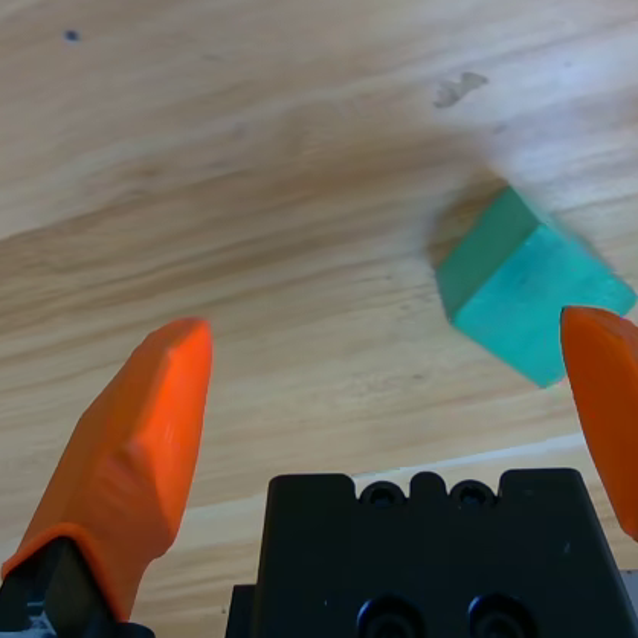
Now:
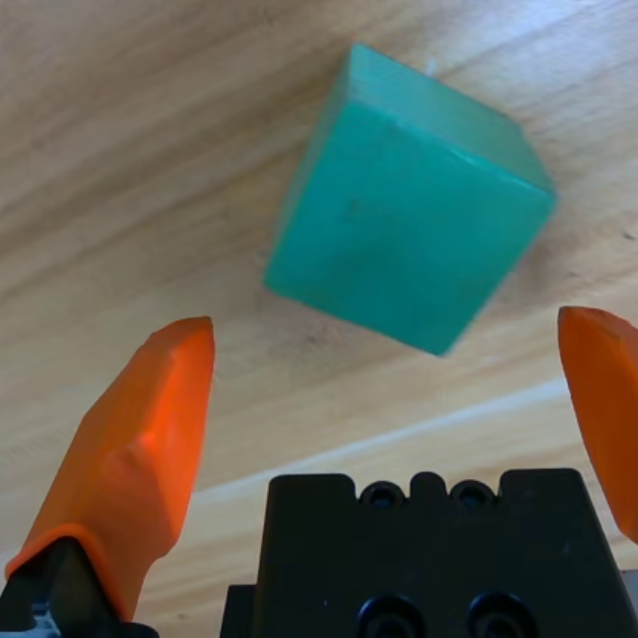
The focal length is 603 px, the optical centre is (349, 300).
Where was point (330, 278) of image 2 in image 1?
[491, 325]
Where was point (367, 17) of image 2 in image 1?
[520, 170]
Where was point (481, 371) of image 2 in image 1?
[532, 419]
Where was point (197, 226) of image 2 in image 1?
[366, 280]
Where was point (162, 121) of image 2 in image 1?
[368, 207]
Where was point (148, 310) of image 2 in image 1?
[306, 335]
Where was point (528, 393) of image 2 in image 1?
[562, 441]
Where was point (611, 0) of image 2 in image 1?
out of view
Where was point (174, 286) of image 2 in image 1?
[333, 320]
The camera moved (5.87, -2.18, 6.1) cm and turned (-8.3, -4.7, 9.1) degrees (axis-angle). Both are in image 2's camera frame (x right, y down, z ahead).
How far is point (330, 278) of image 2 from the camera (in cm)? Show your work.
Match in image 1: (491, 325)
Lens distortion: small
Corrected for the turn = (491, 325) rotated by (8.3, 4.7, -9.1) degrees = (541, 210)
Shift in x = 541 - 330 = 211 px
Pixels from centre = 541 - 349 = 192 px
Depth = (focal length · move right - pixels from centre · move ahead) / shift = (603 · 5.87 - 192 · 6.1) / 211 = (3539.61 - 1171.2) / 211 = 2368.41 / 211 = 11.2 cm
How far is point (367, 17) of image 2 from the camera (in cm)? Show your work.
Match in image 1: (520, 170)
Lens distortion: small
Corrected for the turn = (520, 170) rotated by (8.3, 4.7, -9.1) degrees = (552, 38)
Shift in x = 552 - 367 = 185 px
Pixels from centre = 552 - 349 = 203 px
Depth = (focal length · move right - pixels from centre · move ahead) / shift = (603 · 5.87 - 203 · 6.1) / 185 = (3539.61 - 1238.3) / 185 = 2301.31 / 185 = 12.4 cm
